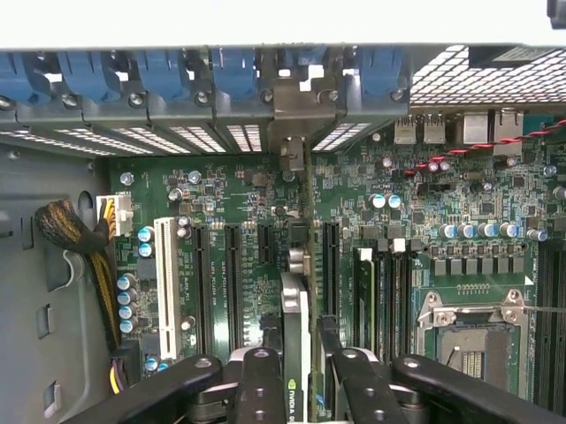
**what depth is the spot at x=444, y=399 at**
8.8 cm

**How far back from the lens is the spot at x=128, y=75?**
10.5 cm

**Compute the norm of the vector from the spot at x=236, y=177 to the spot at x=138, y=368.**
13.4 cm

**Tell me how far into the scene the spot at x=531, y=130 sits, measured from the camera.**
21.6 cm

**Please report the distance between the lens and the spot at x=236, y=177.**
21.8 cm

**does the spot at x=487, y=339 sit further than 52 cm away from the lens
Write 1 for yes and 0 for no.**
0

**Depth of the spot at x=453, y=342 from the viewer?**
22.9 cm

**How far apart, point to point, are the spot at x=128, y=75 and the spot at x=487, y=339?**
25.4 cm

